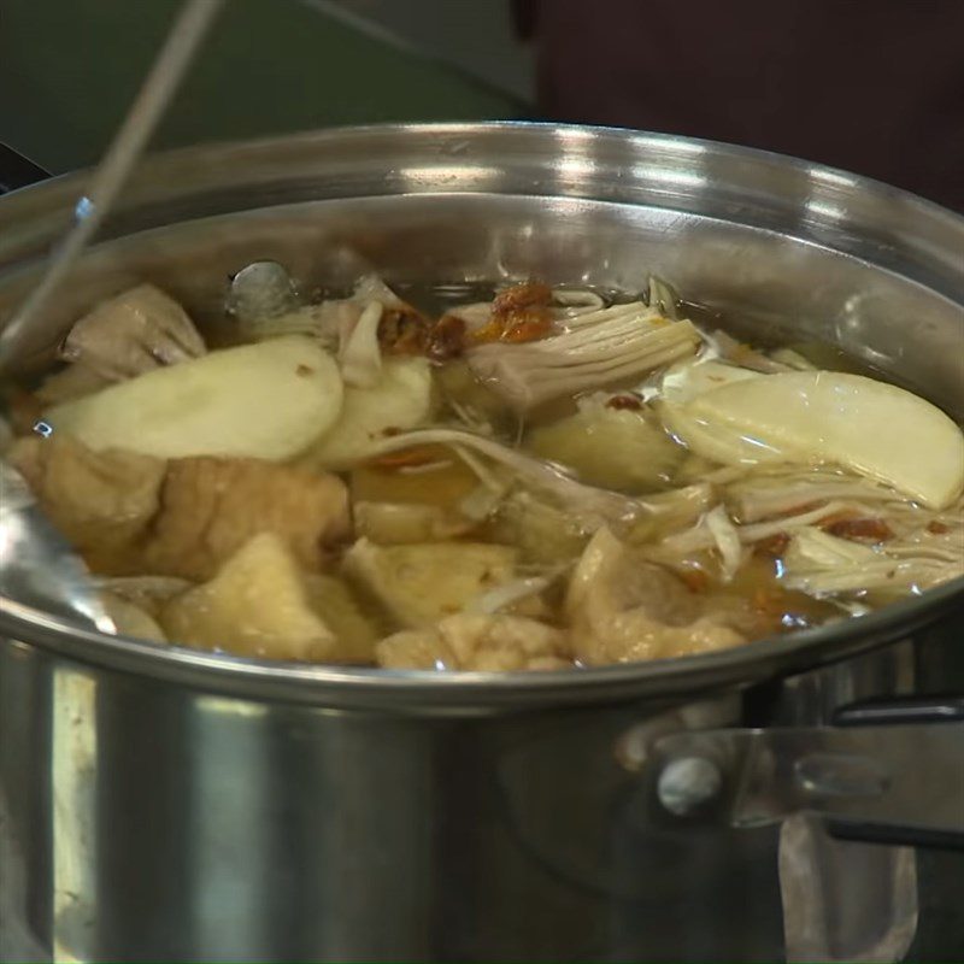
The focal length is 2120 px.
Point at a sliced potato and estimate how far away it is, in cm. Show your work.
Position in the image: (216, 405)
Opposite edges: (54, 427), (341, 388)
Span in pixels = sqrt((341 - 54)**2 + (427 - 388)**2) = 290 px
True span ~ 7.1 cm
Distance = focal length * true span / span in pixels = 2120 * 7.1 / 290 = 51.9 cm
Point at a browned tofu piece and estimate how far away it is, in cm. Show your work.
Position in the image: (244, 513)
Opposite edges: (152, 528), (347, 501)
Span in pixels = sqrt((347 - 152)**2 + (528 - 501)**2) = 197 px
True span ~ 4.5 cm
Distance = focal length * true span / span in pixels = 2120 * 4.5 / 197 = 48.4 cm
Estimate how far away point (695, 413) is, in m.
0.528
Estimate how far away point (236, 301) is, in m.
0.567
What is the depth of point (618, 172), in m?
0.574
